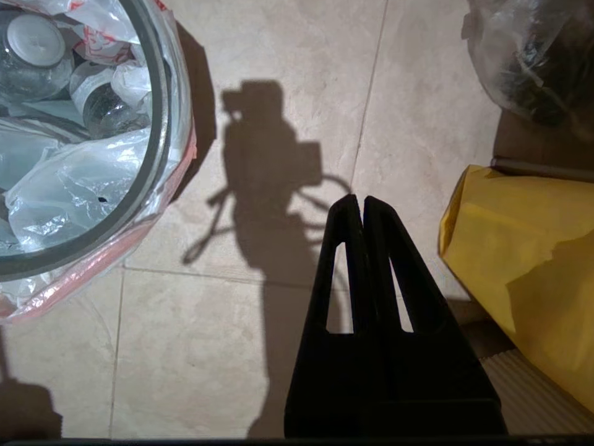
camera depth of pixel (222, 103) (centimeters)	54.3
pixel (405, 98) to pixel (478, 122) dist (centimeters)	12.2
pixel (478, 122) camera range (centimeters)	58.0
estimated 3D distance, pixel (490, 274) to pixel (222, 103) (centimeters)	42.8
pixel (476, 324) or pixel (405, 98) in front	pixel (405, 98)
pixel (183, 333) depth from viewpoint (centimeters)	60.9
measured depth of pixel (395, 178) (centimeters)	58.7
